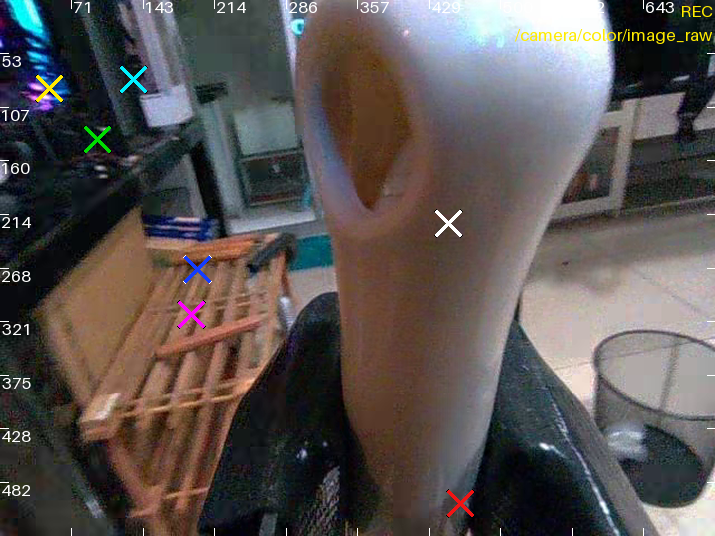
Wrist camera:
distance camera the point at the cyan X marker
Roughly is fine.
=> The depth of the point at the cyan X marker is 41 in.
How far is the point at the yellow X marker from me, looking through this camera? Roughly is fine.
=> The distance between the lens and the point at the yellow X marker is 39 in.
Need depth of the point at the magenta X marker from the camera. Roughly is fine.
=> By my estimate, the point at the magenta X marker is 33 in from the camera.
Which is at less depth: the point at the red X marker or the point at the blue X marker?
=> Looking at the point at the red X marker and the point at the blue X marker, the camera sits closer to the point at the red X marker.
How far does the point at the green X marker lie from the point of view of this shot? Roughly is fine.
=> The camera is separated from the point at the green X marker by 37 in.
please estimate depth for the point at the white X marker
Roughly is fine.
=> In camera coordinates, the point at the white X marker has a depth of 2 in.
